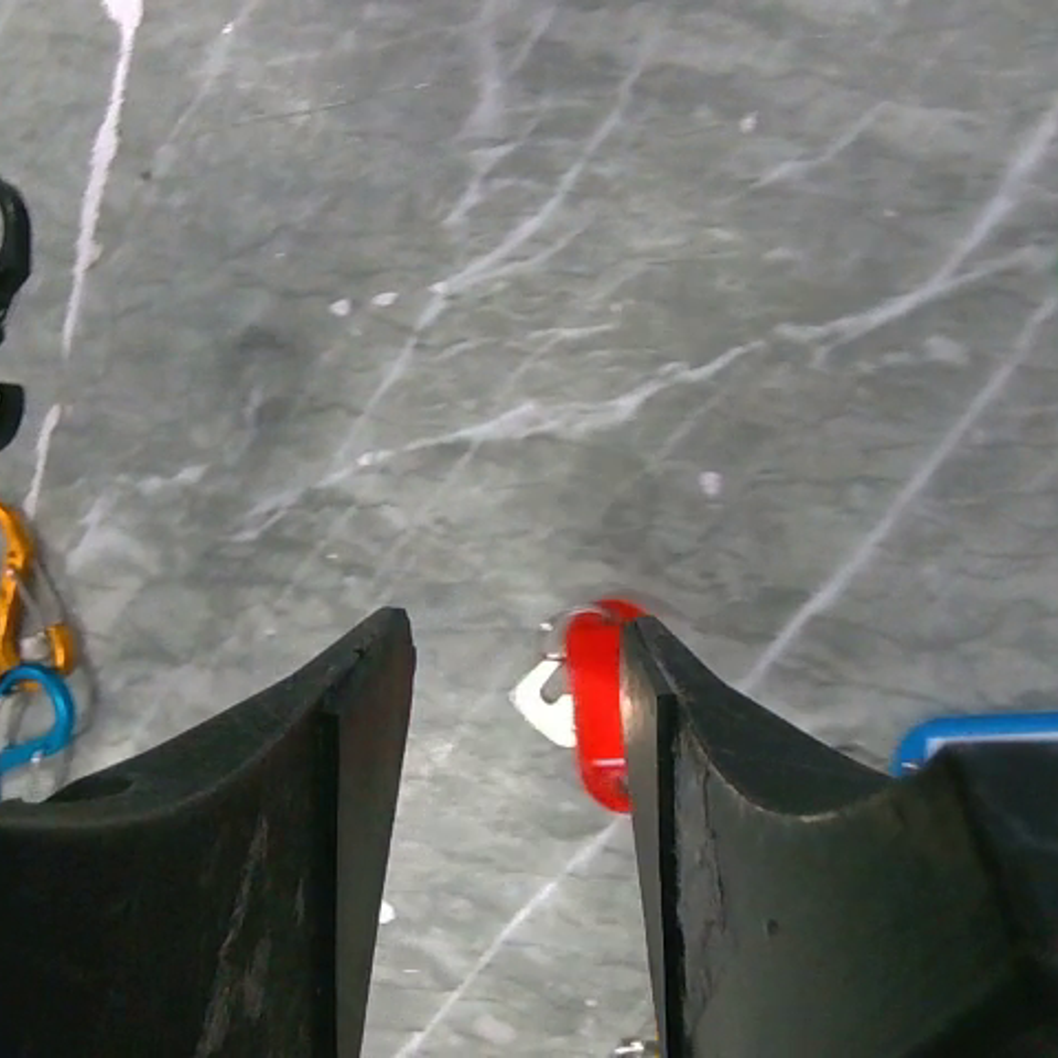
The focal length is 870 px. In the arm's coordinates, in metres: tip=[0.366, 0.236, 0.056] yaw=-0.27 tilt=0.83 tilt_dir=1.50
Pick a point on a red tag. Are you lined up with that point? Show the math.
Red tag: pixel (591, 633)
Where the gripper would land if lowered vertically: (578, 583)
Offset right in the picture ≈ 0.003 m
Offset up in the picture ≈ -0.011 m
Picture right, in the arm's axes = (cos(yaw), sin(yaw)) = (cos(-0.27), sin(-0.27)) = (0.964, -0.267)
Picture up, in the arm's axes = (-sin(yaw), cos(yaw)) = (0.267, 0.964)
Move = offset right * picture right + offset up * picture up = 0.003 * (0.964, -0.267) + (-0.011) * (0.267, 0.964) = (0.000, -0.011) m
Target = tip + move = (0.366, 0.236) + (0.000, -0.011) = (0.366, 0.225) m
Length of the move = sqrt(0.000^2 + (-0.011)^2) = 0.011 m
Lined up (within 0.02 m)? 0.011 < 0.02, so yes
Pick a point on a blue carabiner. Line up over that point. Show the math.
Blue carabiner: pixel (49, 743)
Where the gripper would land if lowered vertically: (578, 583)
Offset right in the picture ≈ -0.135 m
Offset up in the picture ≈ -0.045 m
Picture right, in the arm's axes = (cos(yaw), sin(yaw)) = (cos(-0.27), sin(-0.27)) = (0.964, -0.267)
Picture up, in the arm's axes = (-sin(yaw), cos(yaw)) = (0.267, 0.964)
Move = offset right * picture right + offset up * picture up = -0.135 * (0.964, -0.267) + (-0.045) * (0.267, 0.964) = (-0.142, -0.007) m
Target = tip + move = (0.366, 0.236) + (-0.142, -0.007) = (0.224, 0.229) m
Length of the move = sqrt((-0.142)^2 + (-0.007)^2) = 0.142 m
Lined up to begin with (within 0.02 m)? 0.142 >= 0.02, so no
